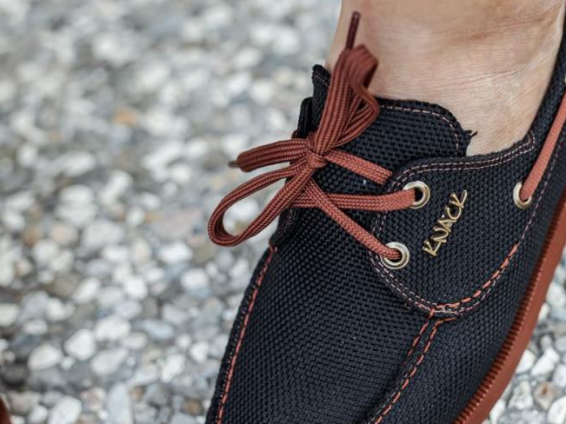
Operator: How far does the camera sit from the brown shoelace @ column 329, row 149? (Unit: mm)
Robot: 603 mm
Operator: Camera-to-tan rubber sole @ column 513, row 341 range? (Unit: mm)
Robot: 649 mm
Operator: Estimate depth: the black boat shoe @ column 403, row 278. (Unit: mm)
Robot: 607 mm
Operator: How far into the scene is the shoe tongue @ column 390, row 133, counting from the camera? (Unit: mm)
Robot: 602 mm
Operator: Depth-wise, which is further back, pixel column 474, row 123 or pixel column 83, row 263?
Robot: pixel column 83, row 263
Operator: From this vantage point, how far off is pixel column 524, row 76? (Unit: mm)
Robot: 627 mm
